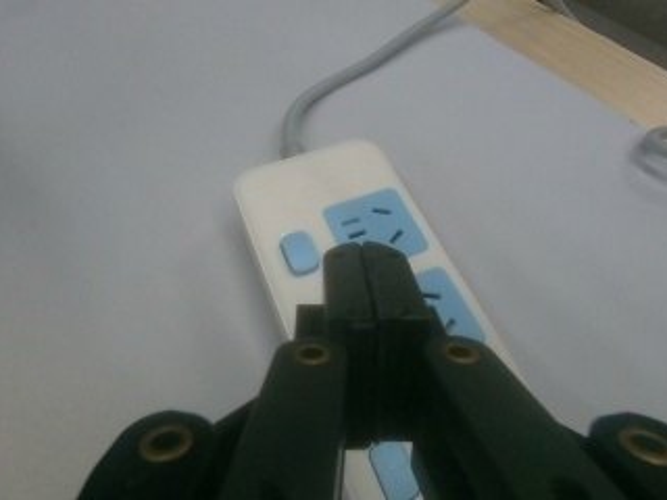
### Any white power strip in view? Return JSON.
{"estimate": true}

### Does the surface at column 332, row 342 appear closer to the camera than the surface at column 532, row 338 in this picture? Return JSON.
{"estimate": true}

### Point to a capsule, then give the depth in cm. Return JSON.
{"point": null, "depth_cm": null}

### I'm wondering how far the surface at column 265, row 223 is from the surface at column 244, row 90. [cm] Return JSON.
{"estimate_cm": 12.1}

